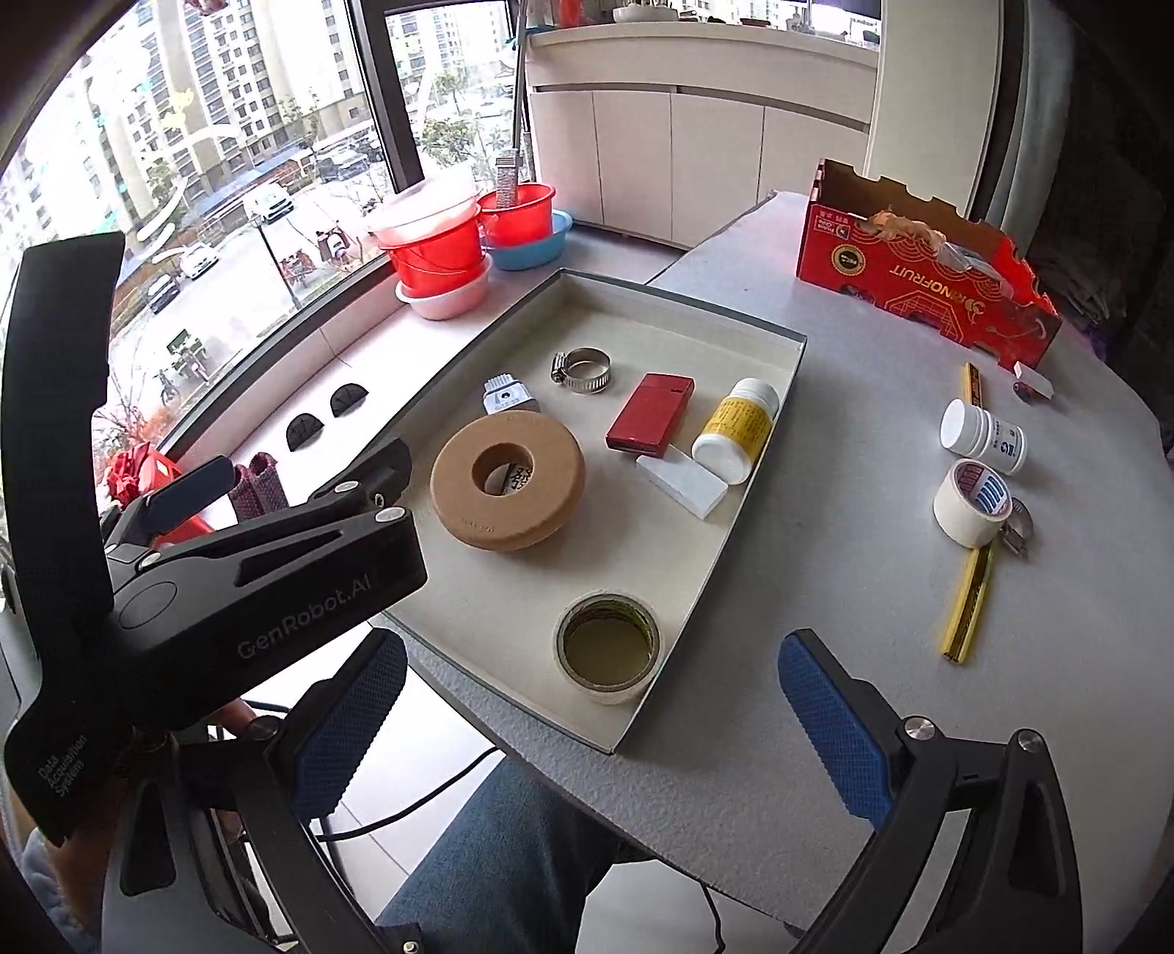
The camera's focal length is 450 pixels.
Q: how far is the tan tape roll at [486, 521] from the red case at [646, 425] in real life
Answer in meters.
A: 0.103
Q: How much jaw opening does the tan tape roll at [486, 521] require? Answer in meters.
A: 0.081
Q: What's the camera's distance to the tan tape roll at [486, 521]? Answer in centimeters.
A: 21.8
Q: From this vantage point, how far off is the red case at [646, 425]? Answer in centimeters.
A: 25.3
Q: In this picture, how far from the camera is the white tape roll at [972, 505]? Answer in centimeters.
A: 19.6
